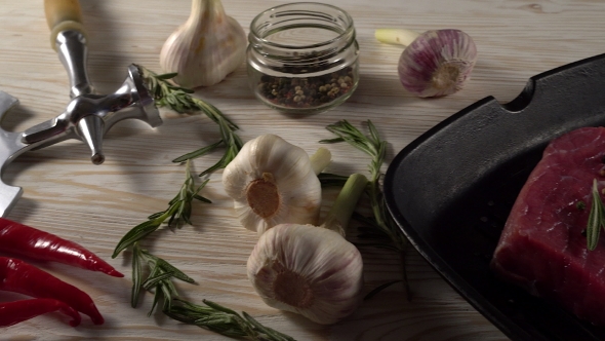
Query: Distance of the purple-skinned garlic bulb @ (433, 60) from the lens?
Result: 631 millimetres
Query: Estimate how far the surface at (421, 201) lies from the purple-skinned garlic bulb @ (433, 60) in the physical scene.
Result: 122 millimetres
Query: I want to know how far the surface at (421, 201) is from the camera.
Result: 545 millimetres
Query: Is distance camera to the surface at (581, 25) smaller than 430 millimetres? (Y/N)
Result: N
